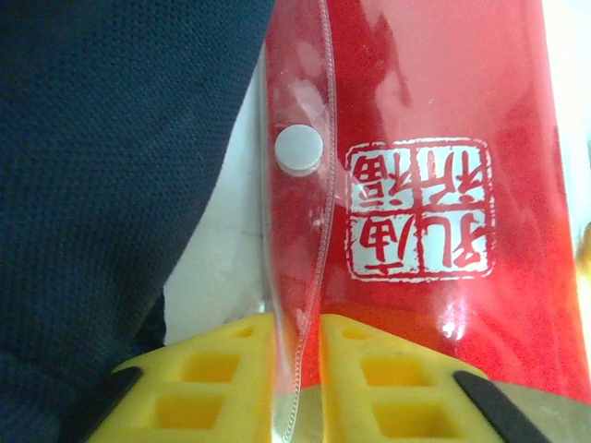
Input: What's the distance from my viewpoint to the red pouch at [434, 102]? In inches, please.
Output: Around 4.0 in.
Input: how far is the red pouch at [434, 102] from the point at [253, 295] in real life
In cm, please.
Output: Just about 7.4 cm.
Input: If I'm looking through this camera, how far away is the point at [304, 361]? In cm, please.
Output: About 9.4 cm.
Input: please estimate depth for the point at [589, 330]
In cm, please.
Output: Estimated at 9.8 cm.
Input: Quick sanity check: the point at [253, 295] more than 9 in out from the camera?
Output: no
